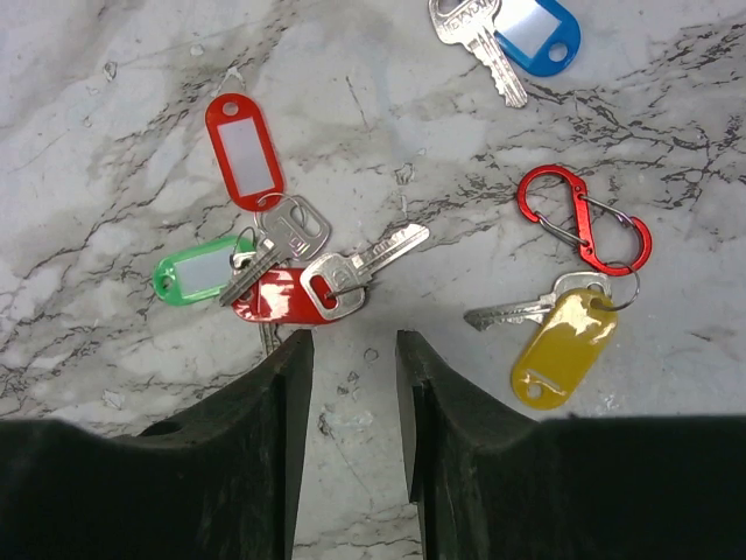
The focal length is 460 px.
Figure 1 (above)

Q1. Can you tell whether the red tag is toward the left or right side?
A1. left

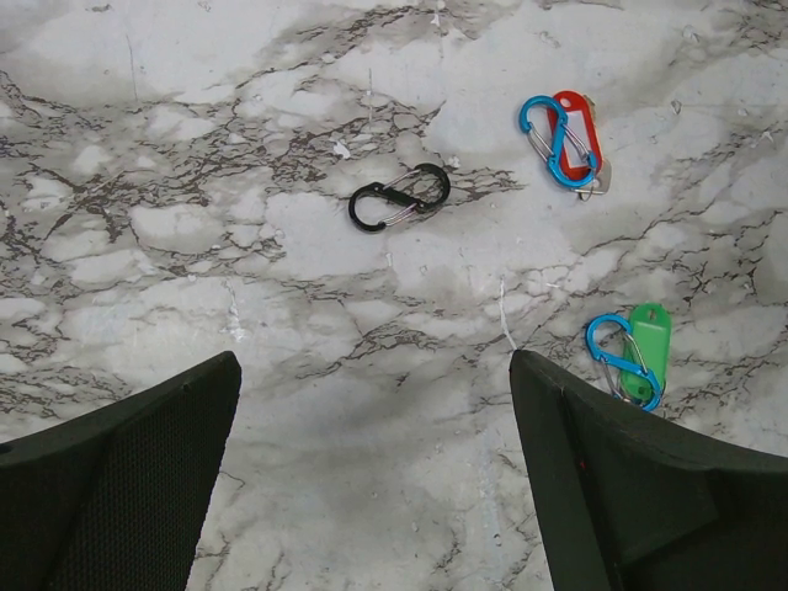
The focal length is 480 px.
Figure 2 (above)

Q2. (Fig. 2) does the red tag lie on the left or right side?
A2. right

